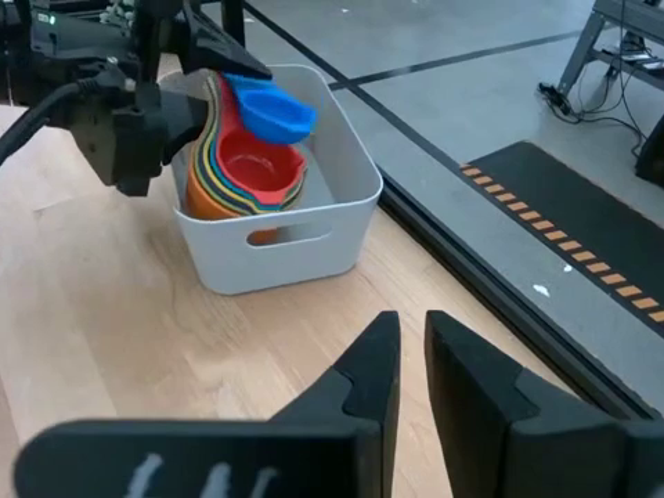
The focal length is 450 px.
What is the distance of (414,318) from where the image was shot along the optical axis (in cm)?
33.1

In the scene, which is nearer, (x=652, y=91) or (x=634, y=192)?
(x=634, y=192)

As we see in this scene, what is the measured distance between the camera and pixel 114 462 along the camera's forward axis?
1.48 inches

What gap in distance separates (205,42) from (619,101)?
8.717ft

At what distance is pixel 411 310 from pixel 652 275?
157.9 cm

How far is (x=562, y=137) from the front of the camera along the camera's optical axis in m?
2.084

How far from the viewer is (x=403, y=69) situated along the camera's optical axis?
7.940ft

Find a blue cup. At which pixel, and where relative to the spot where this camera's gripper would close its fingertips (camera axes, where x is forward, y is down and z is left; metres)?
(269, 112), offset (0.207, -0.113, 0.062)

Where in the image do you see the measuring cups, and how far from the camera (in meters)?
(248, 174), 0.323 meters

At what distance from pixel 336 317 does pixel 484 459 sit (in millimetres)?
263

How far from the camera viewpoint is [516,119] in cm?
216.3

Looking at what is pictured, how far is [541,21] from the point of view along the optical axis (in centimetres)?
313.6

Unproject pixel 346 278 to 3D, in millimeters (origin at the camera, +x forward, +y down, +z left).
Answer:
(352, 23, -12)

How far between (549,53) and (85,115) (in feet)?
10.353

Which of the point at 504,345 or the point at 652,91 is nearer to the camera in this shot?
the point at 504,345

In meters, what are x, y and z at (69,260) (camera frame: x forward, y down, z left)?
(0.344, 0.009, 0.192)

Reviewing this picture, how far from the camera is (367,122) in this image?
2044mm

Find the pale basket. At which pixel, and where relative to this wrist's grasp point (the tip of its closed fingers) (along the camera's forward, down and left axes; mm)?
(336,187), offset (288, -73, 14)

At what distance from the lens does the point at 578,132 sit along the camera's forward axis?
6.983 feet
